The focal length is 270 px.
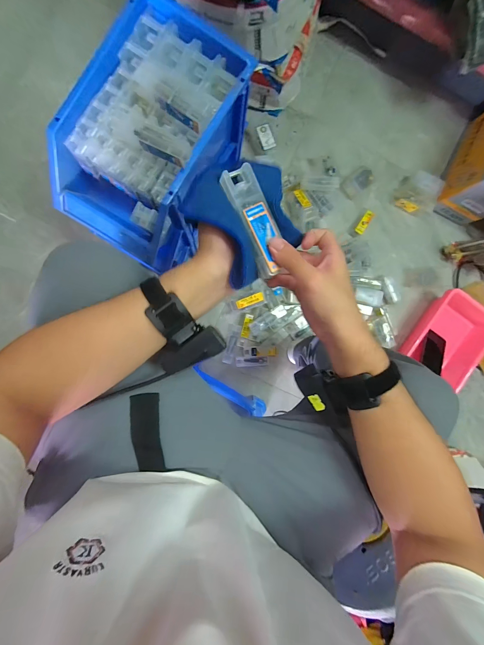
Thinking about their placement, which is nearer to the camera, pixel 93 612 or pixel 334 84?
pixel 93 612

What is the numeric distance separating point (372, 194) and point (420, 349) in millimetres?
485

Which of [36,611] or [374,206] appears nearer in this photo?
[36,611]

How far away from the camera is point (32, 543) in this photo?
0.586 ft

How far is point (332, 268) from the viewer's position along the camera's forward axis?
27.4 cm

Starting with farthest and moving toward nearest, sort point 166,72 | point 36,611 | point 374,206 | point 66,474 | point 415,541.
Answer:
point 374,206 > point 166,72 > point 66,474 > point 415,541 > point 36,611

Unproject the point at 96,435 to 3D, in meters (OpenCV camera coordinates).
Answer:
(-0.171, 0.133, 0.312)

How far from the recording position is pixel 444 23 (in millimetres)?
626

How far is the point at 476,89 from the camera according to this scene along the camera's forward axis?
0.738 meters

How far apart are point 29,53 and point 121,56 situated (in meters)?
0.678

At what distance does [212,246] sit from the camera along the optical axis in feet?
0.885

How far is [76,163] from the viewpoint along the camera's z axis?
44.8 cm

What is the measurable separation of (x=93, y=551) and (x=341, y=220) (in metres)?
0.891

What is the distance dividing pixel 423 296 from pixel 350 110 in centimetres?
65.9

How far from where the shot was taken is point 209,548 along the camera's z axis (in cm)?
24.9

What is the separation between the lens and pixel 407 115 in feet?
2.806

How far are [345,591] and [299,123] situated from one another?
1133mm

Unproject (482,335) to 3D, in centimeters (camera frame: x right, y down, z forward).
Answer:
(70.6, 3.9, 78.1)

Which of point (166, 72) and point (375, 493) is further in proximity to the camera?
point (166, 72)

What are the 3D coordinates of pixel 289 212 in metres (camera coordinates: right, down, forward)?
(0.144, -0.333, 0.809)

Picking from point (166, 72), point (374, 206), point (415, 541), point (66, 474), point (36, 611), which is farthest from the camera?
point (374, 206)

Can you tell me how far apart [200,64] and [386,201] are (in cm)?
65.0

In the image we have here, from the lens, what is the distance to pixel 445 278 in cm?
85.2
